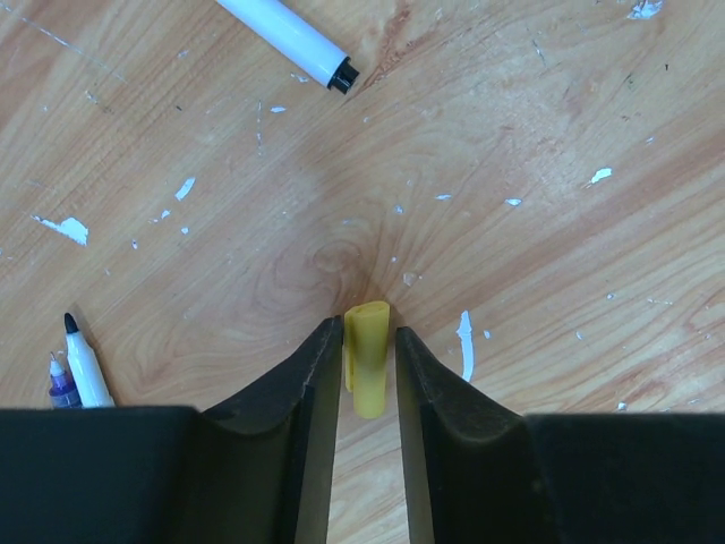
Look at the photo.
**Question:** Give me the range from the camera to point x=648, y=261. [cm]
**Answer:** 13.9cm

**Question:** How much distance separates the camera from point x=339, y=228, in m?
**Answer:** 0.138m

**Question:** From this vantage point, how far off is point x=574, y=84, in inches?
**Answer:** 4.8in

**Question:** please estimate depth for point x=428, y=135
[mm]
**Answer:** 127mm

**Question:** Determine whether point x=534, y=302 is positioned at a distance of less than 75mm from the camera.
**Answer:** no

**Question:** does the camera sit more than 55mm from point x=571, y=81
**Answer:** yes

